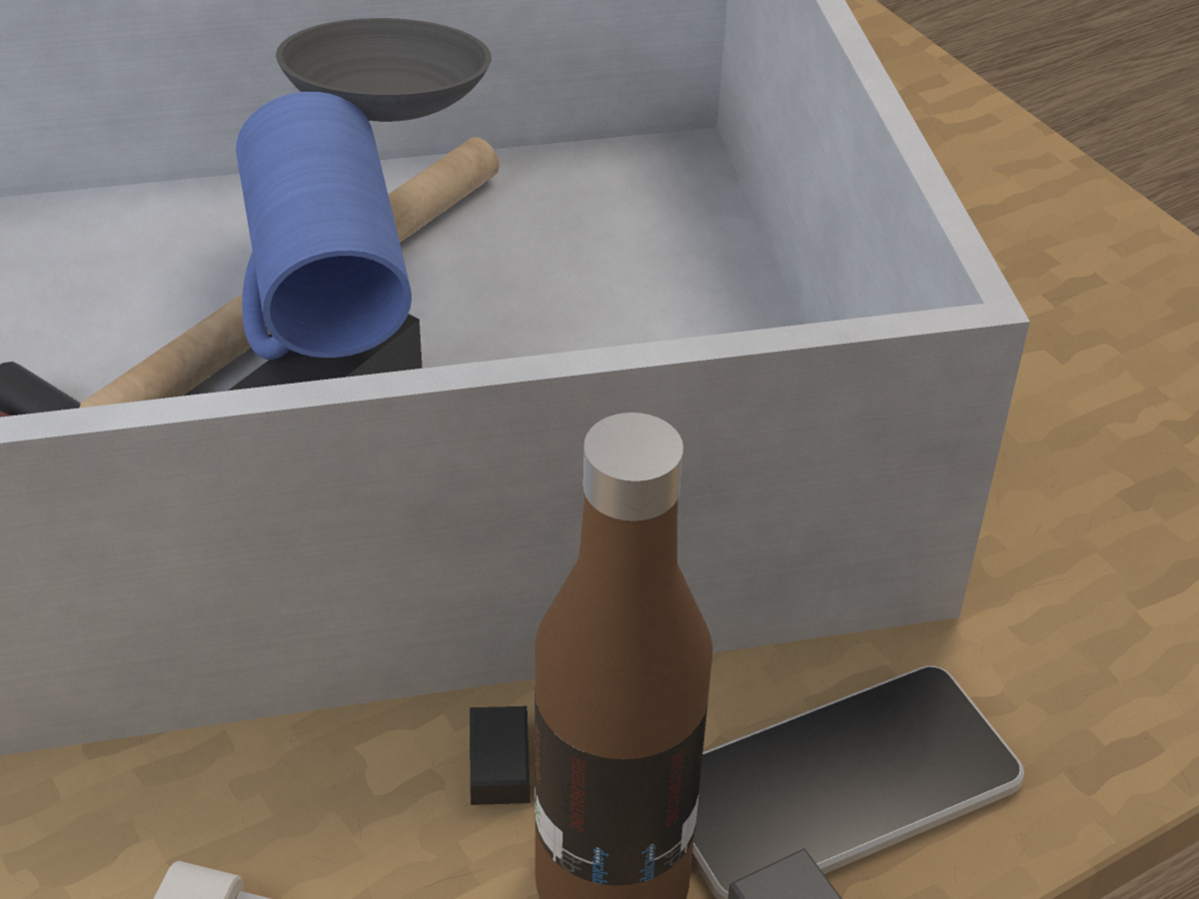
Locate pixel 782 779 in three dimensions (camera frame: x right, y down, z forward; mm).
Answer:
(74, 133, 746)

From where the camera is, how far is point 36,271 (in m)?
0.978

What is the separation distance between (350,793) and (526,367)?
0.642ft

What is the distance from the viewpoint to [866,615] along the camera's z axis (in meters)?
0.807

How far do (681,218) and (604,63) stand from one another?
10.1 centimetres

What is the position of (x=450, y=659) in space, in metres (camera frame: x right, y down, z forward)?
(-0.062, 0.087, 0.771)

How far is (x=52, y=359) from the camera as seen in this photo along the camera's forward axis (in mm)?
928

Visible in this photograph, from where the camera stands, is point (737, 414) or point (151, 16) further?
point (151, 16)

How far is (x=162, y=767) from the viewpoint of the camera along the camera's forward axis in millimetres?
753

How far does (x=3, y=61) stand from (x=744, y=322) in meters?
0.410

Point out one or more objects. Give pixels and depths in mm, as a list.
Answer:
- bottle (621, 683): 599 mm
- block (499, 755): 742 mm

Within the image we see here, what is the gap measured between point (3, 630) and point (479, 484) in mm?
190

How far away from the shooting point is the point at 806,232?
3.066 feet

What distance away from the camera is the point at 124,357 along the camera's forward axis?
93.0 cm

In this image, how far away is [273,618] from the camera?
28.84 inches

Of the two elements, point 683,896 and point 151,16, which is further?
point 151,16

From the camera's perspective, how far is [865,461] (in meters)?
0.740

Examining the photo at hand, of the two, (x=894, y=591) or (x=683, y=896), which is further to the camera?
(x=894, y=591)
